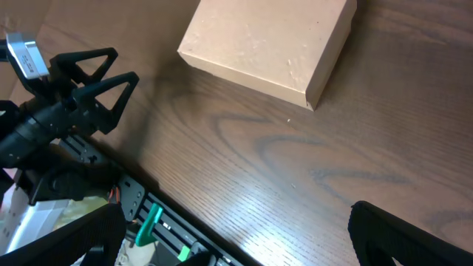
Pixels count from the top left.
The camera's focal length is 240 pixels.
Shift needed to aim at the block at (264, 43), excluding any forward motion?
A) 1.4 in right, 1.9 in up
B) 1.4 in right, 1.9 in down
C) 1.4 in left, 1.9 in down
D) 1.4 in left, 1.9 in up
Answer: A) 1.4 in right, 1.9 in up
